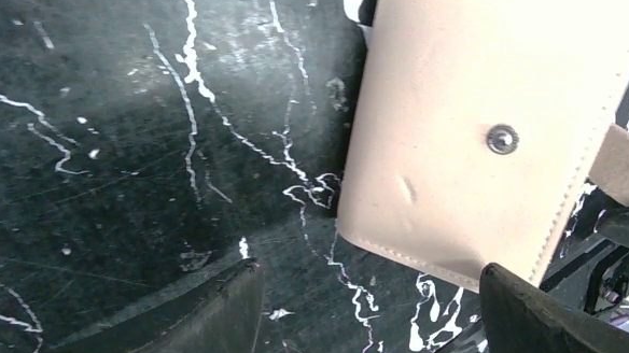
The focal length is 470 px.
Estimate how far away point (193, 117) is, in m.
0.131
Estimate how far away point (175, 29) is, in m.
0.118
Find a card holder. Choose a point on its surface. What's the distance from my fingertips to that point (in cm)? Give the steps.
Where the fingertips would meet: at (369, 269), depth ≈ 14.9 cm
Card holder: at (511, 29), depth ≈ 12.5 cm
Ahead = object depth − fingertip depth = 12.5 − 14.9 = -2.4 cm
Right of the fingertips ≈ 3.9 cm
Down from the fingertips ≈ -6.8 cm
Straight-line distance = √(ahead² + right² + down²) = √((-2.4)² + 3.9² + (-6.8)²) = 8.2 cm
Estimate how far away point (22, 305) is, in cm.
12.7
